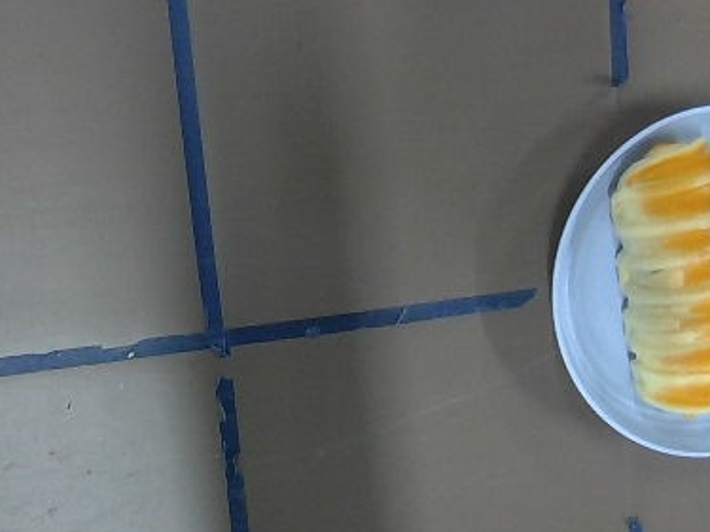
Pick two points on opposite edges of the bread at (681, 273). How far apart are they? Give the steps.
Real size ≈ 15.0 cm
Edge pixels: (668, 143), (696, 414)
Size in the image = √((696 - 668)² + (414 - 143)²) = 272 px
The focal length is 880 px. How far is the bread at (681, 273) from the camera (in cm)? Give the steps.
Distance = focal length · real size / size in the image = 880 · 15.0 / 272 = 48.5 cm
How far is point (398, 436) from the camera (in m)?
0.508
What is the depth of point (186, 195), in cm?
47.2
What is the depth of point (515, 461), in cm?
52.1
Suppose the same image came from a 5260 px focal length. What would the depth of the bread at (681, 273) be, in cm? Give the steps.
Distance = focal length · real size / size in the image = 5260 · 15.0 / 272 = 290.1 cm
